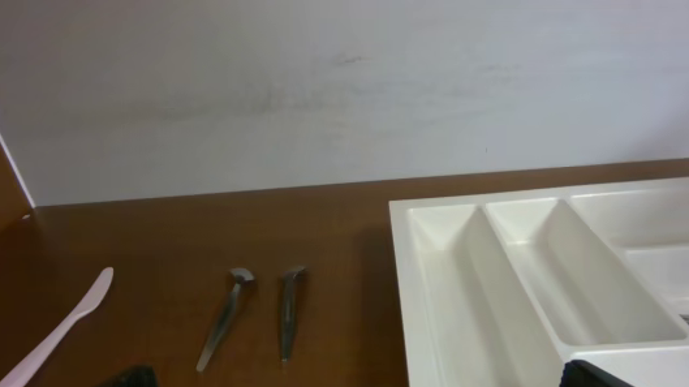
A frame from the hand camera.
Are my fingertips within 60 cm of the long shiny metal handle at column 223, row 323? Yes
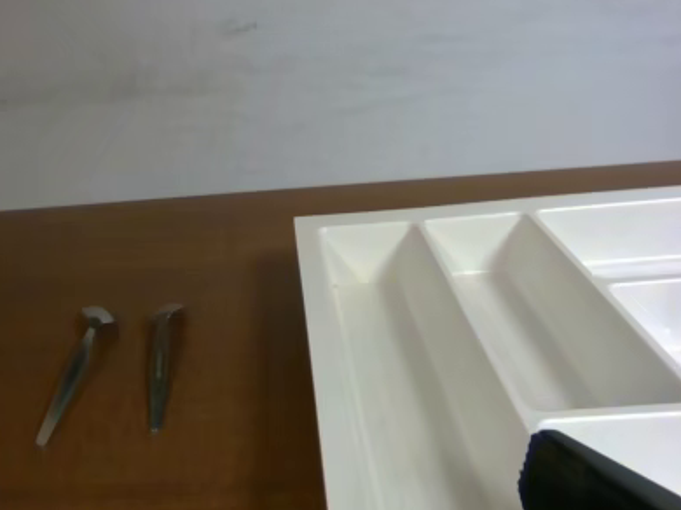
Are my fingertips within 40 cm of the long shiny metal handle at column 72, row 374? Yes
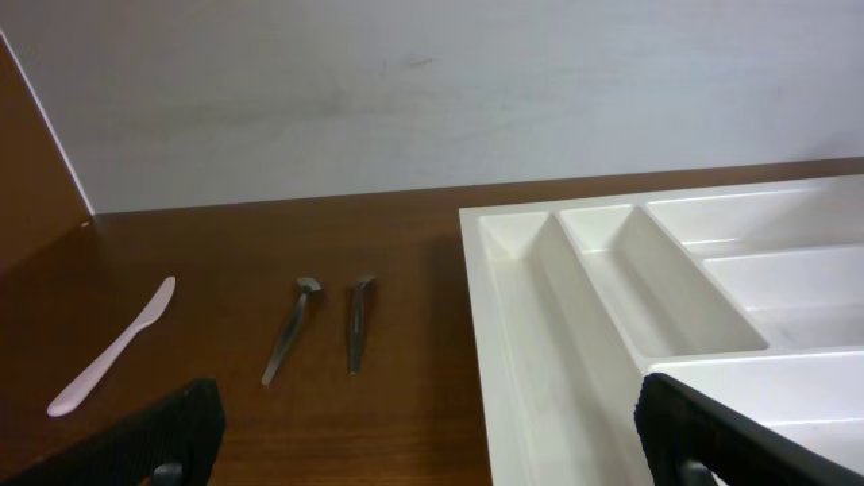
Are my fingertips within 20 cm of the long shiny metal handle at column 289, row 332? No
